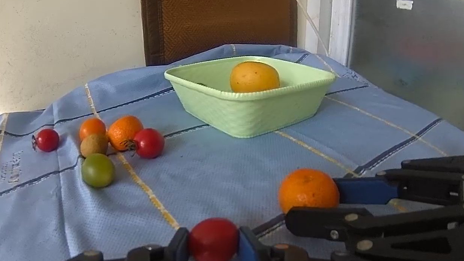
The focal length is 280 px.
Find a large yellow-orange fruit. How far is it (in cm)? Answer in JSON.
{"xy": [254, 77], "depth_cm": 31.6}
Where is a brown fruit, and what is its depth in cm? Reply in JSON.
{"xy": [94, 144], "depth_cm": 24.5}
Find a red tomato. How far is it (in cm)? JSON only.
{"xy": [213, 246], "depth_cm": 13.3}
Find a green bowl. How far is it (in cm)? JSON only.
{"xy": [250, 113], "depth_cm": 26.0}
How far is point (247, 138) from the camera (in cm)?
28.5
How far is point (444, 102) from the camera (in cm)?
42.0
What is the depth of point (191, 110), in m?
0.34
